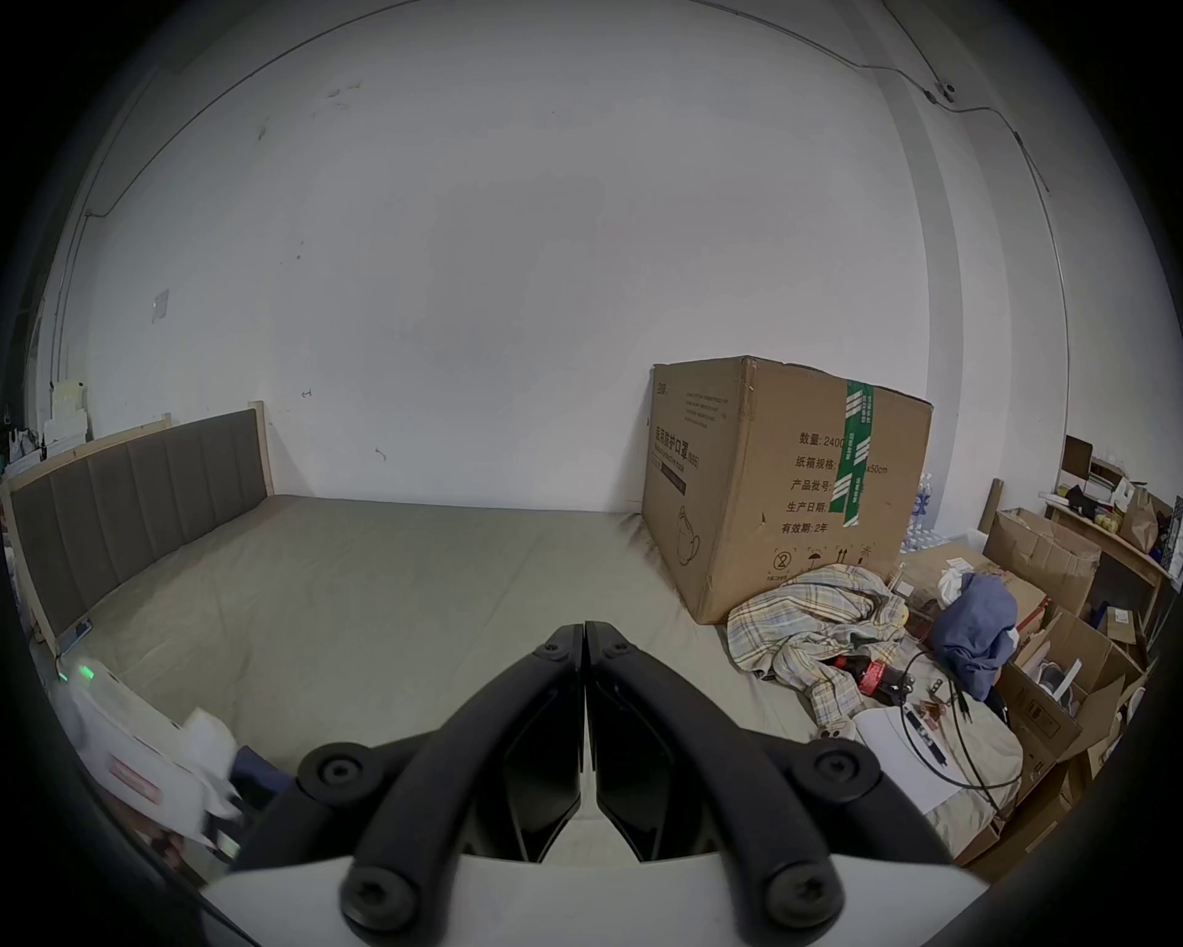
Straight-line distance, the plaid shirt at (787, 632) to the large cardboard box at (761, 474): 27.5 cm.
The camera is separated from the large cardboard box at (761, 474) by 53.9 cm.
